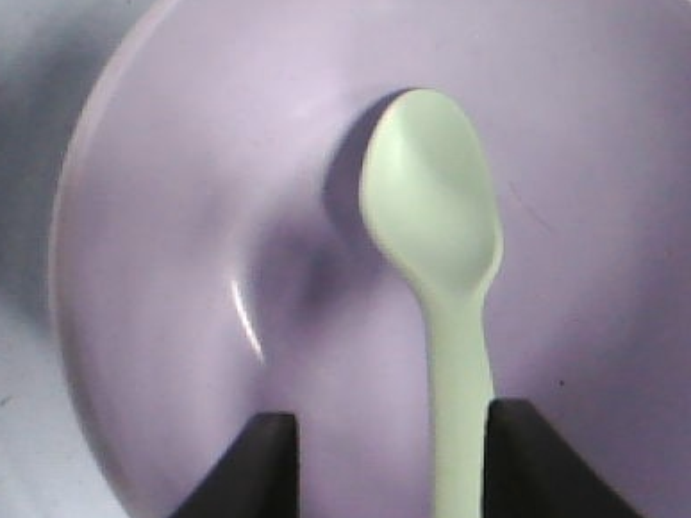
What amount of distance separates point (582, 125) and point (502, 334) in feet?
0.166

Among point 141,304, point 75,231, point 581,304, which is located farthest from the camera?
point 581,304

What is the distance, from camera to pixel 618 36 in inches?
6.91

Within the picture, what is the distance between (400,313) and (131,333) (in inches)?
2.46

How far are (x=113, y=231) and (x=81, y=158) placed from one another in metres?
0.017

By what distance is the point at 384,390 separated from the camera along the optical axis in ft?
0.650

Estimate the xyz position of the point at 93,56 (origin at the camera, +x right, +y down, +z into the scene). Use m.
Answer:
(-0.055, -0.044, 0.195)

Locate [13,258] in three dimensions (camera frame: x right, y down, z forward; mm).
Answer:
(-68, 0, 186)

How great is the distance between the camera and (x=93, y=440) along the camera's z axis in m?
0.145

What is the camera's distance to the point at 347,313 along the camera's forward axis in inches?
7.84

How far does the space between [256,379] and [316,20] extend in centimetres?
7.7

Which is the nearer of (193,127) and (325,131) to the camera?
(193,127)

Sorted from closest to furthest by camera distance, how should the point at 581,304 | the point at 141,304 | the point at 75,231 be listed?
the point at 75,231
the point at 141,304
the point at 581,304

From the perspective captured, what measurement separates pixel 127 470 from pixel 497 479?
6.7cm

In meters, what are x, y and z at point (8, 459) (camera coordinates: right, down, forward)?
(-0.066, 0.040, 0.180)

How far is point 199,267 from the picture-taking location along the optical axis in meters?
0.191

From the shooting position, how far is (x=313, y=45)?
18.2 cm

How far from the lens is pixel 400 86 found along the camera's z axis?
0.201m

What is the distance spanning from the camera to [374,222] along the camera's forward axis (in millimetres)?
191

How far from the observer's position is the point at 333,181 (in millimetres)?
200

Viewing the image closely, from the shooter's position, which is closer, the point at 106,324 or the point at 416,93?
the point at 106,324

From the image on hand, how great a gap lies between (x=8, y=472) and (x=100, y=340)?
1.70 inches

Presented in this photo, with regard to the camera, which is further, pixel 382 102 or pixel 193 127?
pixel 382 102
